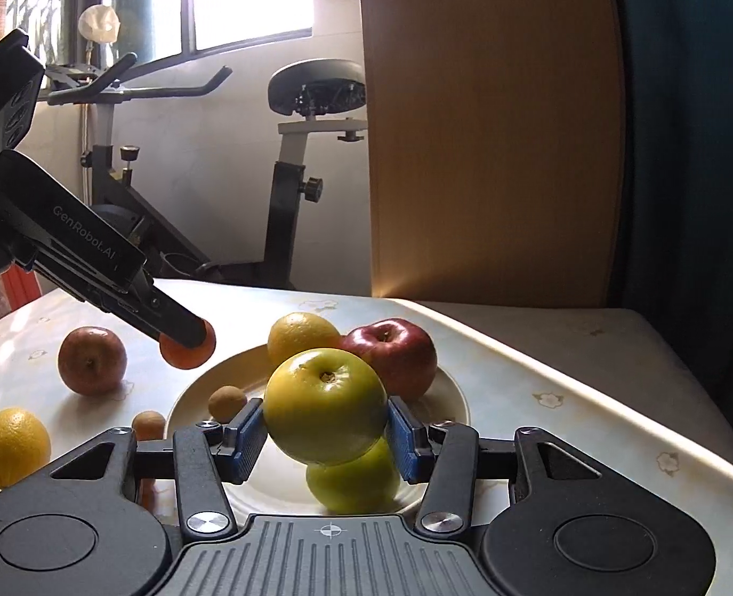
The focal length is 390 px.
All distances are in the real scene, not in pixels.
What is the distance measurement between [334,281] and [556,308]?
765 mm

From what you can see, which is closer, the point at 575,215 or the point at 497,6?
the point at 497,6

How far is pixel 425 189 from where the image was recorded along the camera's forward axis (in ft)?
1.470

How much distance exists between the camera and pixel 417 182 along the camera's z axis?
0.447 m

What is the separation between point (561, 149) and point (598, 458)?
0.330 metres

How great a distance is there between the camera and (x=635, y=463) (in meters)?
0.205

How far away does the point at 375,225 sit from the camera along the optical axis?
18.98 inches

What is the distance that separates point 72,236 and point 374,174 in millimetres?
374

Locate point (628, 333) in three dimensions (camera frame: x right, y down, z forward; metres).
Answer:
(0.293, 0.035, 0.373)

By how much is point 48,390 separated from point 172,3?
1.441 meters

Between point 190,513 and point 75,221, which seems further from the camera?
point 75,221

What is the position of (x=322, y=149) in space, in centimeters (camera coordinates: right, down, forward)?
(-11.3, -40.3, 102.6)

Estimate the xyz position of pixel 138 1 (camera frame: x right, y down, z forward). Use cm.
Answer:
(-83.4, -117.3, 103.1)

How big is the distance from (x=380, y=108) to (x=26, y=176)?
0.388 meters

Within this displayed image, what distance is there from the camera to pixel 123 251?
142 mm

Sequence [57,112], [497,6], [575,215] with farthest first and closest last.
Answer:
[57,112]
[575,215]
[497,6]

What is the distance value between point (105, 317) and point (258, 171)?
0.767m

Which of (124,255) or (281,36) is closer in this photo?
(124,255)

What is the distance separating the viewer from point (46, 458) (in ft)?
0.580

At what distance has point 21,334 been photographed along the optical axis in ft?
1.247

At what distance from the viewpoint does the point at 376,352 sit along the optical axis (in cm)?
24.4

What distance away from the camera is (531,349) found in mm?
354

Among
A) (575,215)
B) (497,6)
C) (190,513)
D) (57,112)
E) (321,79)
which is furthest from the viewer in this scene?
(57,112)
